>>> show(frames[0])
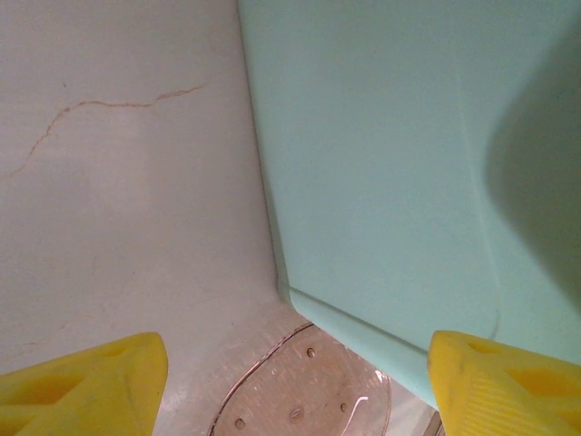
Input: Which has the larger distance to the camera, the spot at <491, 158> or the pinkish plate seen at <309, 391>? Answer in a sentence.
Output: The pinkish plate seen at <309, 391> is the more distant one.
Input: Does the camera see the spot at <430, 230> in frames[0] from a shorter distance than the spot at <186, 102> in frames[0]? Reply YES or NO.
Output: YES.
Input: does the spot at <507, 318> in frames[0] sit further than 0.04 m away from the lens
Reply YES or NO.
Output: YES.
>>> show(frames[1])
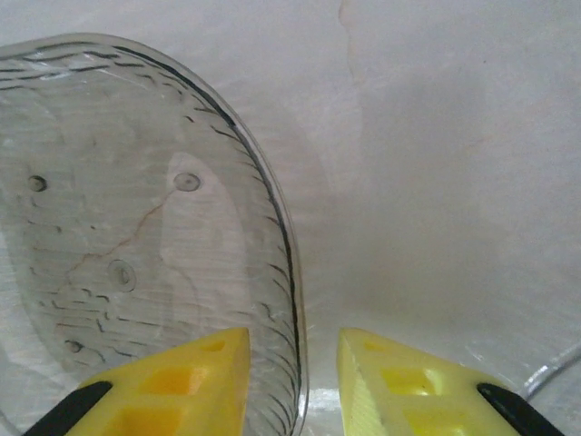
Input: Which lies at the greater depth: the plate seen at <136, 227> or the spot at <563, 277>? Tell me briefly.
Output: the plate seen at <136, 227>
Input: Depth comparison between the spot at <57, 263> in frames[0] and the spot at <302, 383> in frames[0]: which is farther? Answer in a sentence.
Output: It's the spot at <302, 383> in frames[0].
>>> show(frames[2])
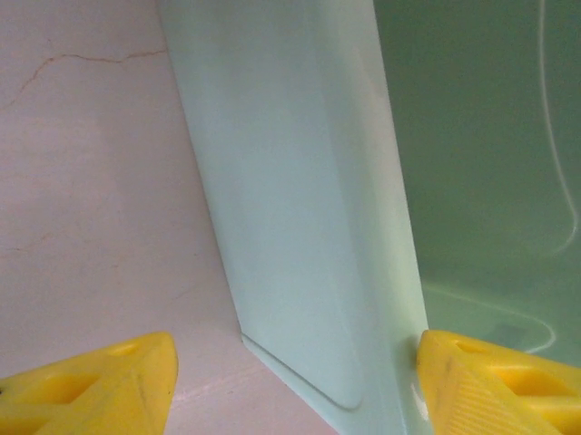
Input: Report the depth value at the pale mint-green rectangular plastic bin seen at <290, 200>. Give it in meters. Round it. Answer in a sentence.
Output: It's about 0.13 m away.
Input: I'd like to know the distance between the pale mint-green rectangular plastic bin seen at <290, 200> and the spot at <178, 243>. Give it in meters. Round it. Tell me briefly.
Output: Looks like 0.15 m.
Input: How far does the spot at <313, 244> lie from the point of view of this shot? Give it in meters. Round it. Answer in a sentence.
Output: I'd say 0.12 m.
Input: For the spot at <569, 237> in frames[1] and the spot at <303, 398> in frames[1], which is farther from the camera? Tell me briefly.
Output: The spot at <303, 398> in frames[1], by depth.
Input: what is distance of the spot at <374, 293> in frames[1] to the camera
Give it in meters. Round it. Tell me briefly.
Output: 0.10 m or so.
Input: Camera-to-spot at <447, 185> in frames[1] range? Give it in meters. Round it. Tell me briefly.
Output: Approximately 0.09 m.
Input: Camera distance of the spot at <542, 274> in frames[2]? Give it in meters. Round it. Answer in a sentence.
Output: The depth is 0.27 m.
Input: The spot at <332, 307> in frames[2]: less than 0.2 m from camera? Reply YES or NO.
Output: YES.
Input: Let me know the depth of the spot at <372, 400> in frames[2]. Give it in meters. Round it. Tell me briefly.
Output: Looks like 0.11 m.
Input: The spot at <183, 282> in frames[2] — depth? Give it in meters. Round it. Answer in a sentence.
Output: I'd say 0.25 m.
